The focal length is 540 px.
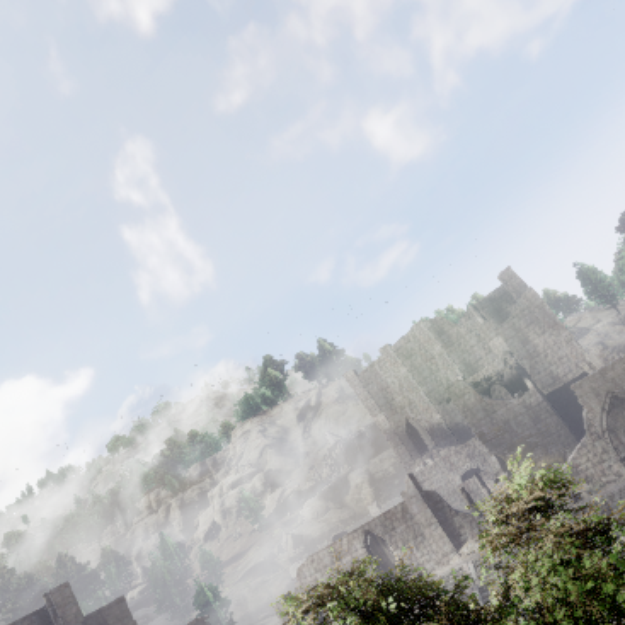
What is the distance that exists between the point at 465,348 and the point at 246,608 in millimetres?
43700

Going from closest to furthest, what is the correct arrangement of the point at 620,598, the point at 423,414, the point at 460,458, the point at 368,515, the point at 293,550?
1. the point at 620,598
2. the point at 460,458
3. the point at 423,414
4. the point at 368,515
5. the point at 293,550

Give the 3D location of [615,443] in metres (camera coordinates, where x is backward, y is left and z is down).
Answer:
(-35.18, -18.08, 8.25)

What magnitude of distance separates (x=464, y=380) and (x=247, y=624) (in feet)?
132

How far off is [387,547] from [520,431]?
15.2 m

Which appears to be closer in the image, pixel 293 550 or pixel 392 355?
pixel 392 355

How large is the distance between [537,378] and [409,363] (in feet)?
40.2

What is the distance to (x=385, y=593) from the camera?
300 inches

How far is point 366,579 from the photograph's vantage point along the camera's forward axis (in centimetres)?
779

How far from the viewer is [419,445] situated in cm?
5960

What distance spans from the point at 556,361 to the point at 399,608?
52370 millimetres

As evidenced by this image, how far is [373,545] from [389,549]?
1.15 m

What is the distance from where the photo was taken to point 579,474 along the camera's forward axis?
3560cm

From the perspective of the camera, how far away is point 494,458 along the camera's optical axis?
40.5m

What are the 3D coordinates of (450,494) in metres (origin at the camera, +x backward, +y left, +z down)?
(-53.62, -13.10, 18.03)

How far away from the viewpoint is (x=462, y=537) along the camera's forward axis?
123 ft

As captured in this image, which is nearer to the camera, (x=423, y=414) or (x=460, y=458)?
(x=460, y=458)

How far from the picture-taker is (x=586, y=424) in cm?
3589

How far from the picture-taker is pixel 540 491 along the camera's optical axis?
680 cm

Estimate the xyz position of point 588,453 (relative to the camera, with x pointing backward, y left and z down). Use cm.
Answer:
(-3561, -1679, 904)

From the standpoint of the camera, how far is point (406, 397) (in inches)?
2377

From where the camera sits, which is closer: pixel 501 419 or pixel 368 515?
pixel 501 419

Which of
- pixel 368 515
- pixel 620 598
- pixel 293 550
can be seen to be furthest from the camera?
pixel 293 550
